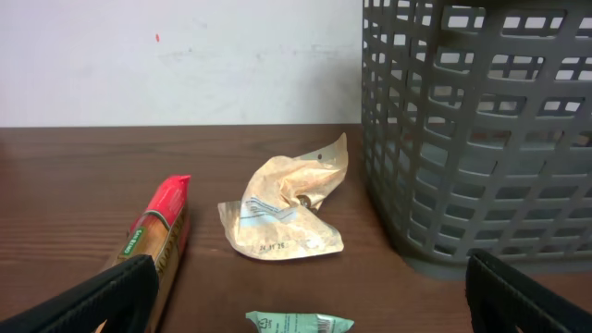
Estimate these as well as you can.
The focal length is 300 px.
Input: please estimate depth for the spot at x=499, y=221
In centimetres, please.
Output: 23.4
Input: What's the range from the camera to the spot at x=538, y=240? In centimetres, please.
Output: 25.3
Input: Camera distance of the spot at x=546, y=202? In centimetres, please.
Output: 22.3
Input: What's the depth to the spot at x=175, y=112? In centimetres, please.
Output: 60.9
